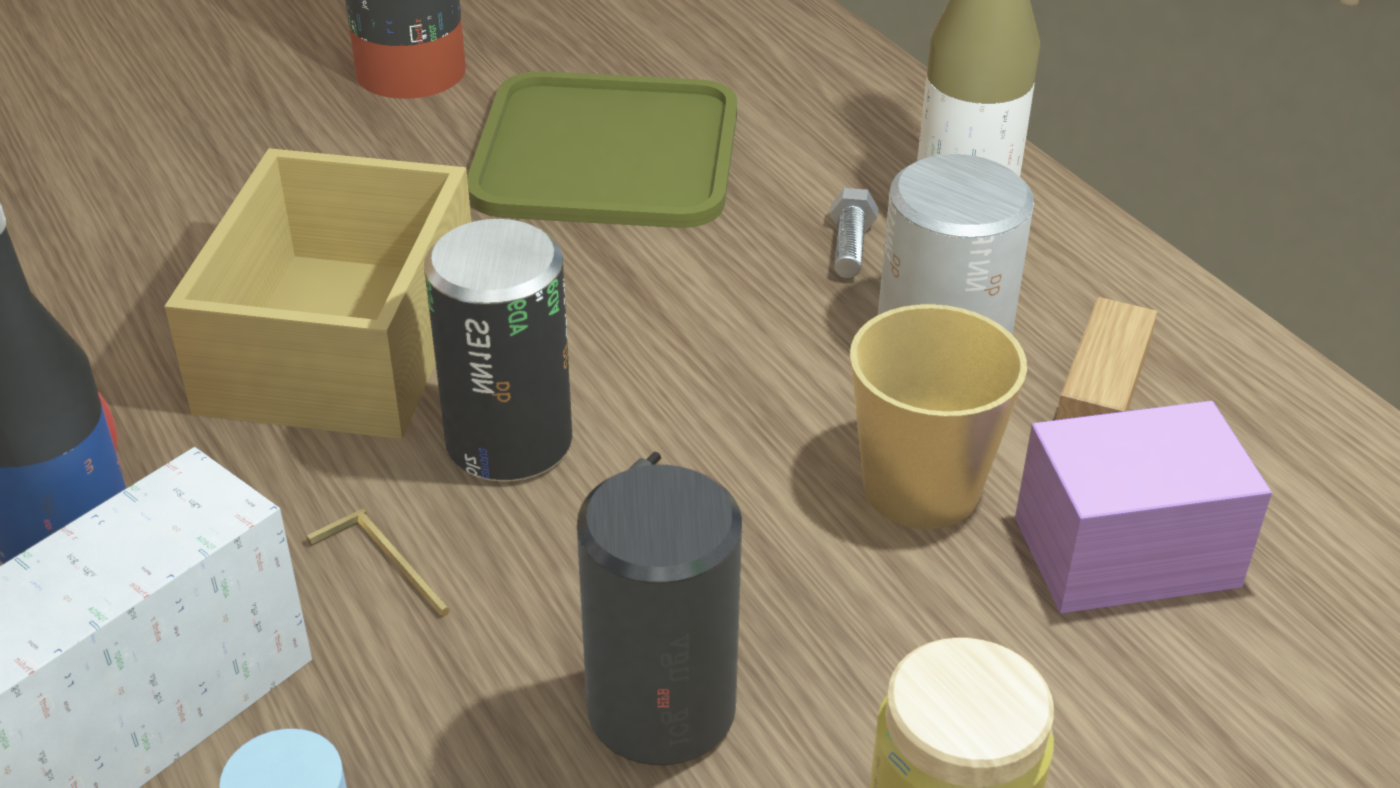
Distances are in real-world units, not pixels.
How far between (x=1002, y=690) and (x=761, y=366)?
35.4 centimetres

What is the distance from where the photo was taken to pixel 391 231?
38.63 inches

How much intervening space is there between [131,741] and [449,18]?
589 millimetres

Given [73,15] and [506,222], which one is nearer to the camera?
[506,222]

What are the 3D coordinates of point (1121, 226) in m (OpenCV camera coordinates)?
(0.259, -0.103, 1.041)

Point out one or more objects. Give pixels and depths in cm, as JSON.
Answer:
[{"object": "bolt", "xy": [851, 228], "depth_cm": 100.1}, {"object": "can", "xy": [956, 237], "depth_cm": 84.9}]

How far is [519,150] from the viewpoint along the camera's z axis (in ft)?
3.594

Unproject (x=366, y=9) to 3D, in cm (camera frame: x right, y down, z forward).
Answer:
(-21.9, -25.2, 111.1)

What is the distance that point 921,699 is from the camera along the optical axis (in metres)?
0.608

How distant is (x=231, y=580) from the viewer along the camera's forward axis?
70.5 centimetres

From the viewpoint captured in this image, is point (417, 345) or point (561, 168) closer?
point (417, 345)

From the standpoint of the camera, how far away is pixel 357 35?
113.2 centimetres

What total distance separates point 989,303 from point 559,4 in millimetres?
513

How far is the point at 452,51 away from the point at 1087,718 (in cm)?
64.4

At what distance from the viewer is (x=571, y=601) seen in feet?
2.628

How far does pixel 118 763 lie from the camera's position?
700mm

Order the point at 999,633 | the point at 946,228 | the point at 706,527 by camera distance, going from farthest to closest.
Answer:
the point at 946,228 > the point at 999,633 > the point at 706,527

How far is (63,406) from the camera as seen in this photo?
27.40 inches
